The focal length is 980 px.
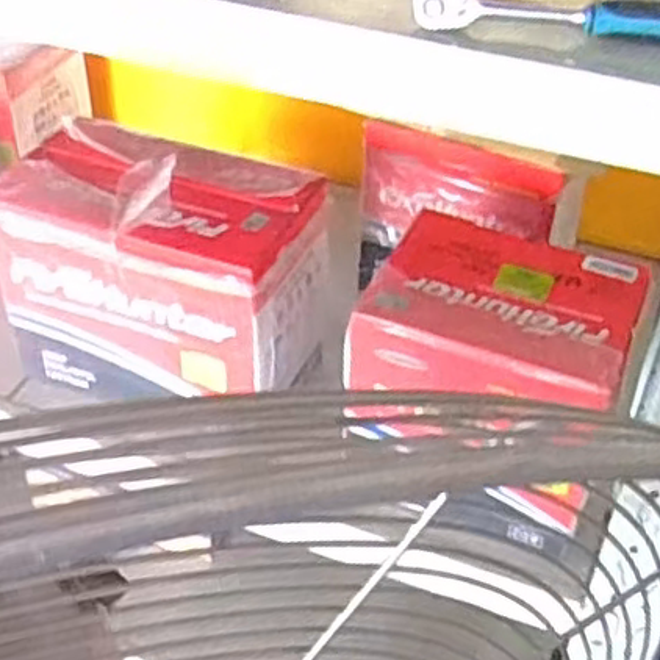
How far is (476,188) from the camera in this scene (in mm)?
1093

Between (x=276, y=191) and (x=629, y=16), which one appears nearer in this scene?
(x=629, y=16)

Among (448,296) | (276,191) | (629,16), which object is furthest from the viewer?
(276,191)

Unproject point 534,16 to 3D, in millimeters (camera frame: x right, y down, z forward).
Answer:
(133, -203, 646)

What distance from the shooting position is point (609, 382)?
0.801 metres

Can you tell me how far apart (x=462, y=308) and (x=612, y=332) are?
131 millimetres

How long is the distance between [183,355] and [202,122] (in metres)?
0.566

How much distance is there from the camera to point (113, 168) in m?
1.047

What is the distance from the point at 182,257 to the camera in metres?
0.914

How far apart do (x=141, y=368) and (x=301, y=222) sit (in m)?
0.240

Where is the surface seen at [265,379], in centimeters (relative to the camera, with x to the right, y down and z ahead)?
(-6.5, 5.0, 98.8)

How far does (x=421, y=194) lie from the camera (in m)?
1.135

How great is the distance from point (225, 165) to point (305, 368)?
0.251 m

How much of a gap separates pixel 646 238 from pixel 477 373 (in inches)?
21.84

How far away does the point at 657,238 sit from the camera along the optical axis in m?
1.266

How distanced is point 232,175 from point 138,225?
12.1 cm

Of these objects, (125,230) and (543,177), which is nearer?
(125,230)

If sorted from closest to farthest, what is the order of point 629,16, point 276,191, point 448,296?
point 629,16 < point 448,296 < point 276,191

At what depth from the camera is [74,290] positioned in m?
1.015

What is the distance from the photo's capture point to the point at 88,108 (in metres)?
1.439

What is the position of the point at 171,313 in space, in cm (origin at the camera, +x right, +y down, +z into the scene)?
(-15.8, -1.6, 98.2)

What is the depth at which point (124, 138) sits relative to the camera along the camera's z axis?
1.068 metres

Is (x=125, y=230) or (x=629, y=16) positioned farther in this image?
(x=125, y=230)
